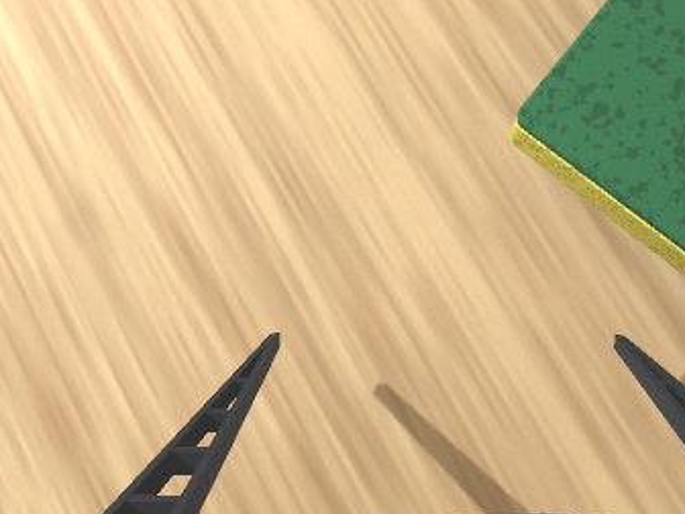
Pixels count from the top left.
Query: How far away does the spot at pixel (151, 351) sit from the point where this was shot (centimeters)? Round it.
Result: 22
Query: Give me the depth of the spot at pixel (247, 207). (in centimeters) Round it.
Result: 21
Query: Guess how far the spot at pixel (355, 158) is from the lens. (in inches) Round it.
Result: 8
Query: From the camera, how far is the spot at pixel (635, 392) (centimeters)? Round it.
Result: 19
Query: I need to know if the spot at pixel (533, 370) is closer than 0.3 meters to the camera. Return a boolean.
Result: True
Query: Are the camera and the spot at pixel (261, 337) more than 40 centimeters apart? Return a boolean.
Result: False
